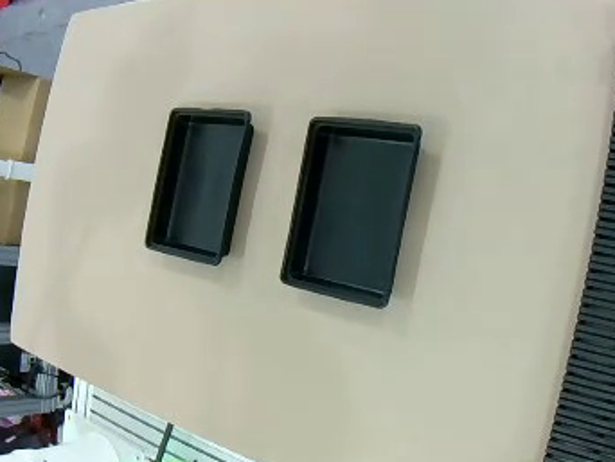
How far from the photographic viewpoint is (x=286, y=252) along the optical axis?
28.19 inches

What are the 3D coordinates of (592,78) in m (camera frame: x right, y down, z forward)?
(0.271, -0.154, 0.570)

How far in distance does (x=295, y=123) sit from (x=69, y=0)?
2.33m

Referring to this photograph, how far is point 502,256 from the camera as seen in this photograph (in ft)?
1.98

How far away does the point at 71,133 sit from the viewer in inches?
40.27

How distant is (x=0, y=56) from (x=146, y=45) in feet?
8.12

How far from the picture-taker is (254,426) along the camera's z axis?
0.75 m

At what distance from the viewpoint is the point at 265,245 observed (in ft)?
2.52

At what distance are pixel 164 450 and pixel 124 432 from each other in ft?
0.38

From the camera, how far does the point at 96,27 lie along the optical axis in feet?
3.37

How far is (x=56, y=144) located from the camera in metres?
1.05

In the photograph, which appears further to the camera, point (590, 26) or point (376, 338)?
point (376, 338)

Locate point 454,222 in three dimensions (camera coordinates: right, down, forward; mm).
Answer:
(147, -10, 637)

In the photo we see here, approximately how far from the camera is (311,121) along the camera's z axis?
709 mm

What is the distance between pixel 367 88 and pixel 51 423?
2194mm

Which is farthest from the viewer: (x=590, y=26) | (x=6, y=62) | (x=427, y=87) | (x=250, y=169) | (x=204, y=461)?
(x=6, y=62)

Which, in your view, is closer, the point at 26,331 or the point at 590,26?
the point at 590,26

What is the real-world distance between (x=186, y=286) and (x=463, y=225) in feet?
1.26

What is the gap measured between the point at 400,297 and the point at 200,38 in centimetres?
47.2

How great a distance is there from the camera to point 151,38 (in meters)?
0.94

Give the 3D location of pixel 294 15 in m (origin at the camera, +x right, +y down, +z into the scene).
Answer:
(-0.020, -0.273, 0.785)

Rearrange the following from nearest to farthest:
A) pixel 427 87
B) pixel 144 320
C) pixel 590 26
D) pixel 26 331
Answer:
pixel 590 26 < pixel 427 87 < pixel 144 320 < pixel 26 331

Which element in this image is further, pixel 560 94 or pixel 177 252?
pixel 177 252
